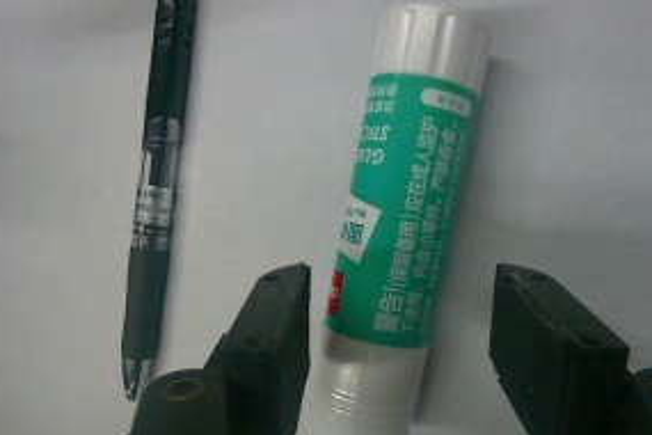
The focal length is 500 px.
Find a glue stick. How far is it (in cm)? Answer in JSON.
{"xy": [435, 42], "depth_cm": 10.1}
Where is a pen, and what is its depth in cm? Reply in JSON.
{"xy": [147, 266], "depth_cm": 16.5}
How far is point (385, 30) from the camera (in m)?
0.11
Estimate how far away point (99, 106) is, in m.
0.19
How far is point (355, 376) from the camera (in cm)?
10.9
